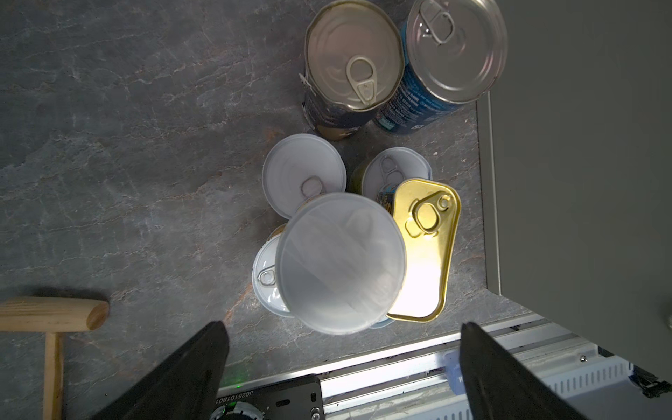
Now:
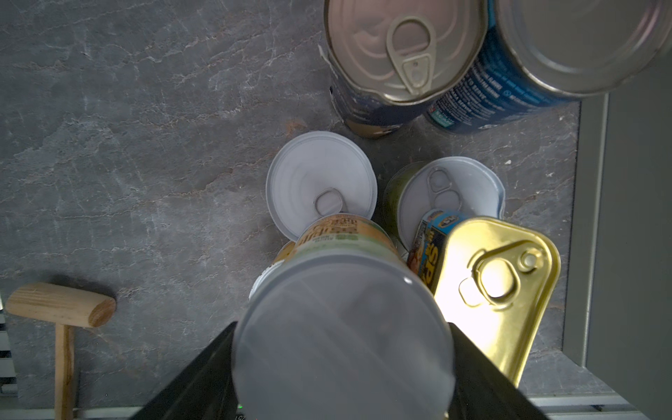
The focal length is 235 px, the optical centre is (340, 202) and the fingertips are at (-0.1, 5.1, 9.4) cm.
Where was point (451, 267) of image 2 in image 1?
[399, 213]
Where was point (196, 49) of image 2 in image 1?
[184, 73]
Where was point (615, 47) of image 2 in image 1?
[474, 75]
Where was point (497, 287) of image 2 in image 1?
[428, 222]
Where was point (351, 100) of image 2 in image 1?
[325, 110]
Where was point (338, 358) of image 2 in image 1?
[339, 248]
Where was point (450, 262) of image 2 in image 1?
[398, 209]
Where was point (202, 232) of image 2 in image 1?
[196, 230]
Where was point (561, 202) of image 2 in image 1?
[473, 179]
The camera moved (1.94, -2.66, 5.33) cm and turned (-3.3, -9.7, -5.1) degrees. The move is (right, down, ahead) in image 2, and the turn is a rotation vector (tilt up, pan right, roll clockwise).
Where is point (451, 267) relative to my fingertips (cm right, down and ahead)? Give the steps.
Same point in image 1: (399, 213)
Lens distortion: small
With the camera's turn undone = (399, 213) rotated by (3.3, 9.7, 5.1) degrees = (443, 207)
Shift in y = 207 − 267 = -60 px
Pixels from centre = 207 − 202 = 5 px
Depth = (focal length × move down − pixels from centre × move ahead) ÷ shift = (235 × (-2.66) − 5 × 5.33) ÷ (-60) = (-625.1 − 26.65) ÷ (-60) = -651.75 ÷ (-60) = 10.9 cm
Right of the camera ≈ 5.1 cm
Down from the camera ≈ 2.8 cm
Offset = (right, down, depth) − fingertips = (5.1, 2.8, 10.9) − (-0.1, 5.1, 9.4) = (5.2, -2.3, 1.5) cm
Between the fingers? no
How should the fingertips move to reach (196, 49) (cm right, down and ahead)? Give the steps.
Same point in image 1: (184, 73)
Lens distortion: small
With the camera's turn undone = (184, 73) rotated by (3.3, 9.7, 5.1) degrees = (243, 56)
Shift in x = 243 − 196 = 47 px
Pixels from centre = 243 − 340 = -97 px
Depth = (focal length × move right − pixels from centre × move ahead) ÷ shift = (235 × 1.94 − (-97) × 5.33) ÷ 47 = (455.9 − (-517.01)) ÷ 47 = 972.91 ÷ 47 = 20.7 cm
Right of the camera ≈ -12.7 cm
Down from the camera ≈ -12.6 cm
Offset = (right, down, depth) − fingertips = (-12.7, -12.6, 20.7) − (-0.1, 5.1, 9.4) = (-12.6, -17.7, 11.3) cm
Between the fingers? no
